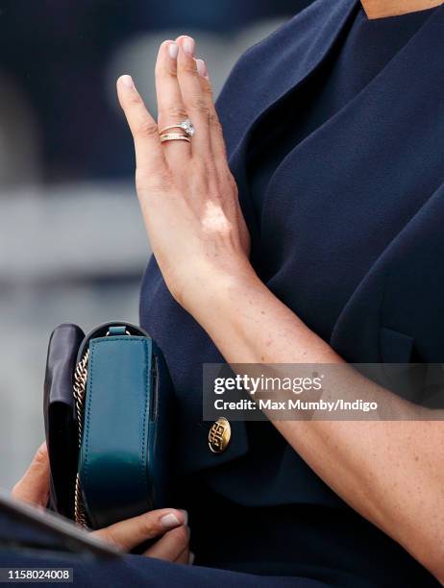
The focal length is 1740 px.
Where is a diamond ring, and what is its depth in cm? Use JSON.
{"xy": [182, 126], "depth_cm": 116.9}
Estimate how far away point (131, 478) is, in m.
1.105
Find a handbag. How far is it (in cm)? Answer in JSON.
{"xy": [107, 423], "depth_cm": 110.8}
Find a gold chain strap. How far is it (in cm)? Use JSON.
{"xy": [79, 411], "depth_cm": 113.7}
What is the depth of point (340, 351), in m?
1.082
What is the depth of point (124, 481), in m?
1.107
